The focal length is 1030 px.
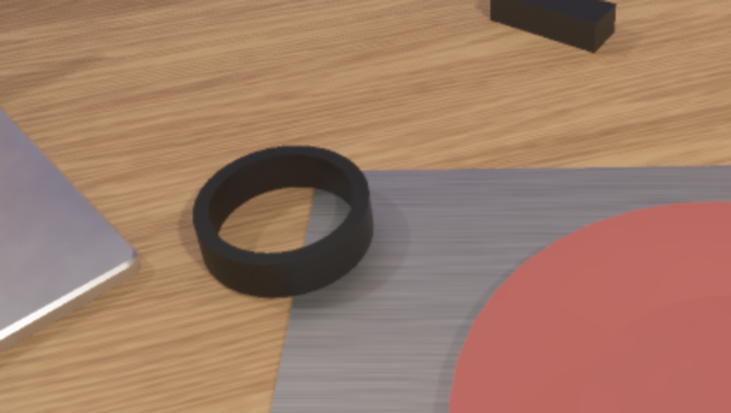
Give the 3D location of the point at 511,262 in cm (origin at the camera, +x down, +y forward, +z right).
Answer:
(2.9, 53.0, 7.5)

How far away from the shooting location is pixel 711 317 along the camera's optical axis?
19.07 inches

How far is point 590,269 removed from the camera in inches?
19.88

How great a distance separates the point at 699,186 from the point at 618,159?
0.165 feet

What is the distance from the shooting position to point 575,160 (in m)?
0.59

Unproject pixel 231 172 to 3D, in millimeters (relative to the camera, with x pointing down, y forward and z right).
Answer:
(-18, 568, -72)

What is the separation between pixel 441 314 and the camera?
1.672 feet

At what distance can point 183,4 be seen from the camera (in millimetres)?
759

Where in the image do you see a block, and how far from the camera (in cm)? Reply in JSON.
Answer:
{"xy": [552, 12], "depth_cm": 66.7}

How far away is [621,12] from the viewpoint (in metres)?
0.70

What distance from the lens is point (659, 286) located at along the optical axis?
1.635 ft

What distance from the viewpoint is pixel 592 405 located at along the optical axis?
456 mm
